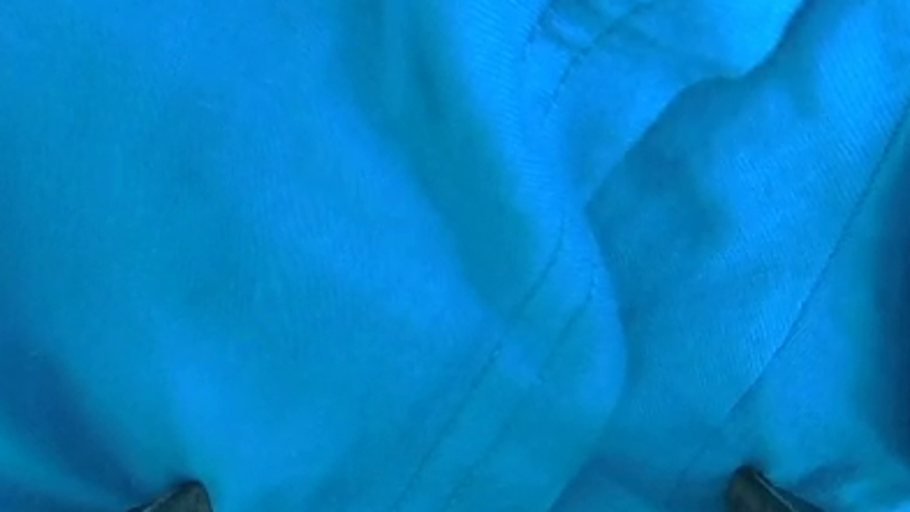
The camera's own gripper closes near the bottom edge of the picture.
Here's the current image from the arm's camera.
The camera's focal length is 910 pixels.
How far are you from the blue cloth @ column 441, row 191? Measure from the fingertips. 55mm
